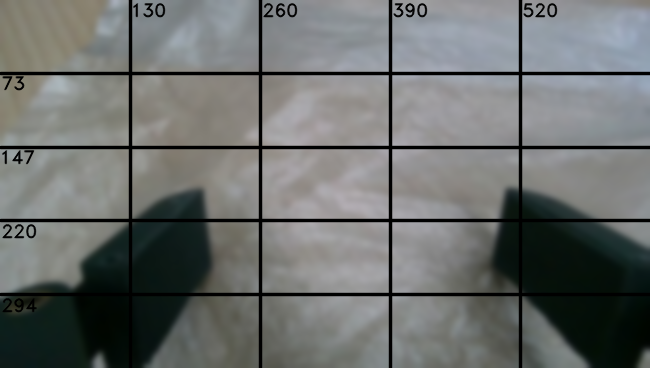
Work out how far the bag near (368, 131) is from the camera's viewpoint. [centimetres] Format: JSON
{"estimate_cm": 12.1}
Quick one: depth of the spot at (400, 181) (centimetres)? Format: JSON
{"estimate_cm": 11.1}
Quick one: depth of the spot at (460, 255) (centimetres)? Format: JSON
{"estimate_cm": 9.9}
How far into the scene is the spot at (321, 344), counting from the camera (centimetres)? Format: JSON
{"estimate_cm": 8.8}
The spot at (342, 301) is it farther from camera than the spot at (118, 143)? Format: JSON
{"estimate": false}
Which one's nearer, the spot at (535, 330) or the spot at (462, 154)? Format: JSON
{"estimate": "spot at (535, 330)"}
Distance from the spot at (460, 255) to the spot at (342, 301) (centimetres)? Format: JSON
{"estimate_cm": 3.8}
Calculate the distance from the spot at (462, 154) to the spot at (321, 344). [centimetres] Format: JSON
{"estimate_cm": 7.7}
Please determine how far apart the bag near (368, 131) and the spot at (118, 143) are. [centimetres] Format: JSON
{"estimate_cm": 9.0}
